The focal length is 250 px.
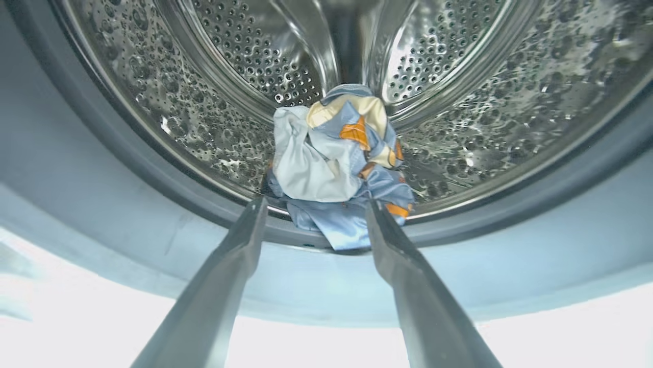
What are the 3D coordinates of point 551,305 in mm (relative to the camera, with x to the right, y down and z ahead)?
(122, 70, 133)

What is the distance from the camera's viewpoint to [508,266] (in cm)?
15.2

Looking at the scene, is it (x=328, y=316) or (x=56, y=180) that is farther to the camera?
(x=328, y=316)

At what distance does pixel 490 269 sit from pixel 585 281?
0.154ft

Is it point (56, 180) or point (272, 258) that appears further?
point (272, 258)

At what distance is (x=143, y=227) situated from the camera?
0.153 metres

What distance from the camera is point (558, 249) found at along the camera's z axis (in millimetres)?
135

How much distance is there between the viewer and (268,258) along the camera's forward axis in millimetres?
201

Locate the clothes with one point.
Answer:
(336,164)

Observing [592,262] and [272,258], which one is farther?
[272,258]

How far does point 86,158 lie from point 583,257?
0.271 m

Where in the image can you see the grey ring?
(510,205)

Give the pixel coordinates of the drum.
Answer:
(458, 128)

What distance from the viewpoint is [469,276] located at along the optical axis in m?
0.164

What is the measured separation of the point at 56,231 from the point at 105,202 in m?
0.031

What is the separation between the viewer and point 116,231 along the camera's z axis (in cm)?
13.7

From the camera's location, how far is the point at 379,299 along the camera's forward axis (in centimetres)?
18.6

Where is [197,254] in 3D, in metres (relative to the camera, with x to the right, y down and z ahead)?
(-0.094, 0.054, 0.177)

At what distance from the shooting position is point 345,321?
0.182 metres

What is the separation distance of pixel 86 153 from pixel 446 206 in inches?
9.51
